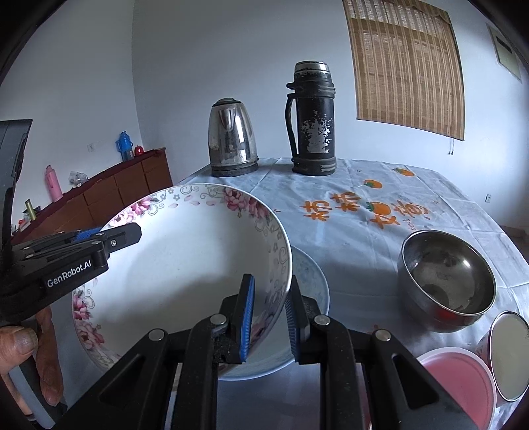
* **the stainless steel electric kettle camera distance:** 22.9 inches.
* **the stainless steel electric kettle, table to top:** 8.4 inches.
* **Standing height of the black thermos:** 12.0 inches.
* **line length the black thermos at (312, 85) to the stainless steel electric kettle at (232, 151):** 12.0 inches.
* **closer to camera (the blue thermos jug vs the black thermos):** The black thermos.
